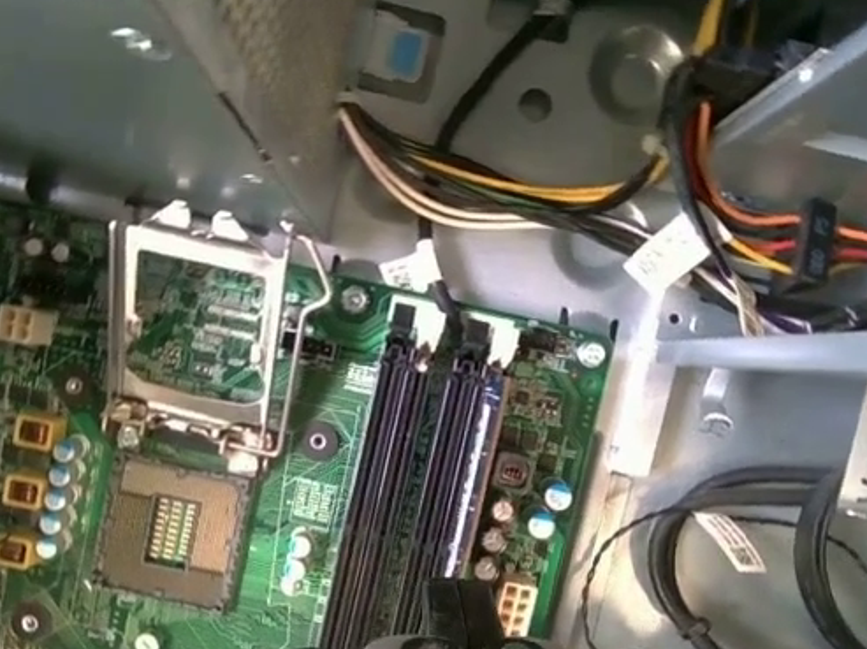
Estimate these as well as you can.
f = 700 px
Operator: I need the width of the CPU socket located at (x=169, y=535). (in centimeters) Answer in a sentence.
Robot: From the image, the width of the CPU socket located at (x=169, y=535) is estimated at 4.1cm.
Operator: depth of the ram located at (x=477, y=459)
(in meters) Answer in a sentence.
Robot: The ram located at (x=477, y=459) appears at a camera distance of 0.201m.
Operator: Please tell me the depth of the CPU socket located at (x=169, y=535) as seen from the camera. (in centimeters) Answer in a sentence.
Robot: The range from the camera to the CPU socket located at (x=169, y=535) is 21.0cm.
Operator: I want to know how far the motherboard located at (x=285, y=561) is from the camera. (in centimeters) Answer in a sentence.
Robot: The z-distance from the camera to the motherboard located at (x=285, y=561) is 20.9cm.
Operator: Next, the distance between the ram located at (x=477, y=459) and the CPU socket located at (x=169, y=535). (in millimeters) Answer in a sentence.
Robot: The actual distance between the ram located at (x=477, y=459) and the CPU socket located at (x=169, y=535) is close to 96mm.
